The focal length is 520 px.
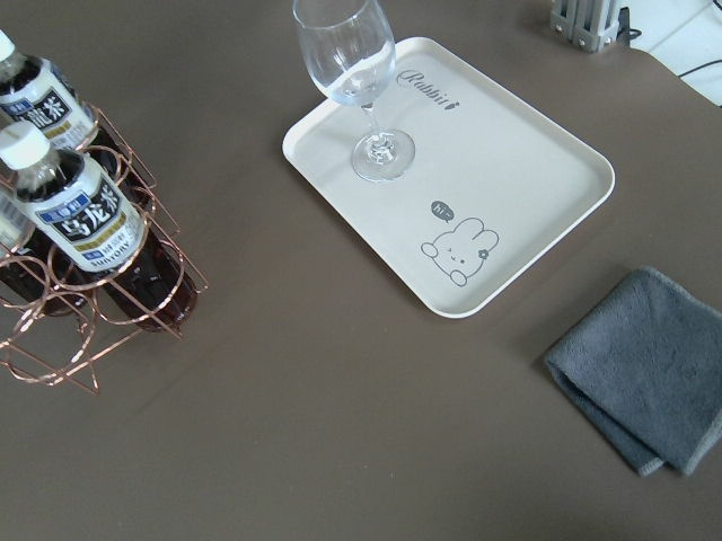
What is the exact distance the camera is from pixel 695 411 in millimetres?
390

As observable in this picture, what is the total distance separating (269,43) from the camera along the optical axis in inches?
27.14

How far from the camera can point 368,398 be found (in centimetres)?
46.1

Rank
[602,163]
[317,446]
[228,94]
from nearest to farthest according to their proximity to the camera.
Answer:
[317,446]
[602,163]
[228,94]

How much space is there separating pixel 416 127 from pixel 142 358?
37.9cm

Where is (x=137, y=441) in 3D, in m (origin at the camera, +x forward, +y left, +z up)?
(0.498, 0.215, -0.165)

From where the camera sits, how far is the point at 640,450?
15.41 inches

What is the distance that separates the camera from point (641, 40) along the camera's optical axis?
0.674 metres

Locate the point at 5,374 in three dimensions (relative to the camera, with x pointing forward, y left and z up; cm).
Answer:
(56.8, 39.0, -11.6)

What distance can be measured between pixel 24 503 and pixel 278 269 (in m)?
0.330

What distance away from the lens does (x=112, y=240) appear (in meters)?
0.404

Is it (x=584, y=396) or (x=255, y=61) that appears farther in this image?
(x=255, y=61)

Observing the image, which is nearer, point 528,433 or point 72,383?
point 528,433

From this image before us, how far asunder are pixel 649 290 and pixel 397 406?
232 mm

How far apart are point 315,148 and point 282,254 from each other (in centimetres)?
13.5

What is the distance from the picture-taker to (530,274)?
47.3 centimetres

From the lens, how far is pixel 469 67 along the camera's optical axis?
22.80 inches

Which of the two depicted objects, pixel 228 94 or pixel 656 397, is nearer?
pixel 656 397

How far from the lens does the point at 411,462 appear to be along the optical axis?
43.1cm

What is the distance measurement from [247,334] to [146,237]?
0.140m

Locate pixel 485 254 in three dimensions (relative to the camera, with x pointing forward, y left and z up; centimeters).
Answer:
(49.0, -11.6, 1.4)

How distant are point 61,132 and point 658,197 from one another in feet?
1.742

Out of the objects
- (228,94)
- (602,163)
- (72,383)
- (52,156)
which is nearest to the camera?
(52,156)
